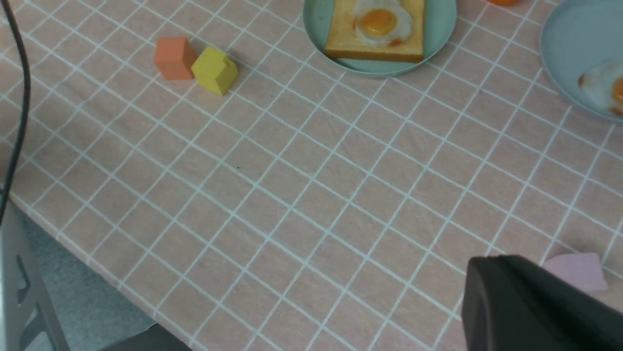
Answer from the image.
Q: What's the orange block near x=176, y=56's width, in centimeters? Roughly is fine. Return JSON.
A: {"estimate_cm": 5}
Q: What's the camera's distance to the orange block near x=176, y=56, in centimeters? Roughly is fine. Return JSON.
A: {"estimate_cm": 51}
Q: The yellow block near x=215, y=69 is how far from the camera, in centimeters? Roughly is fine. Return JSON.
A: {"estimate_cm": 51}
